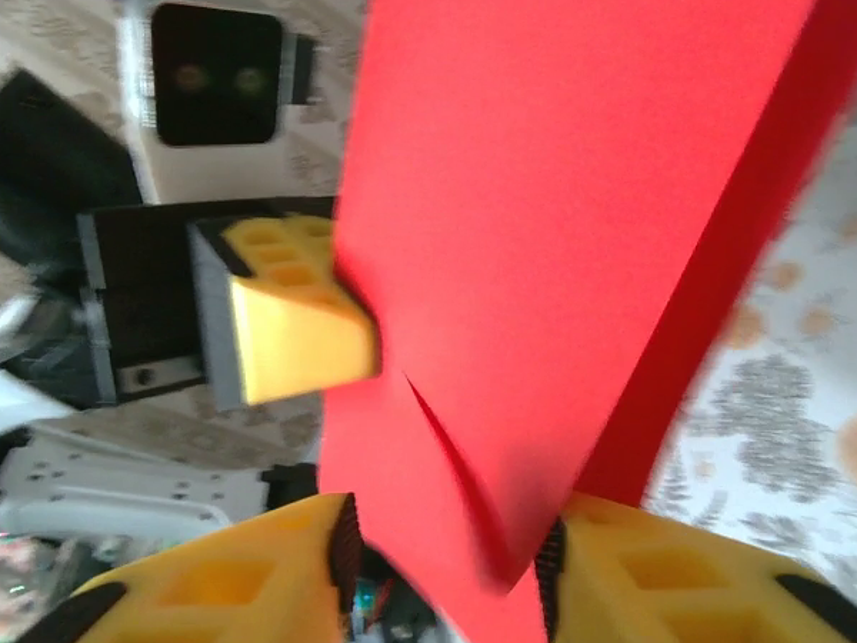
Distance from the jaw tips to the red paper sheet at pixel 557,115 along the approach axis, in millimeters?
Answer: 15
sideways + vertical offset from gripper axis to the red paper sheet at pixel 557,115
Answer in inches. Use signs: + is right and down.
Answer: [+0.6, -2.5]
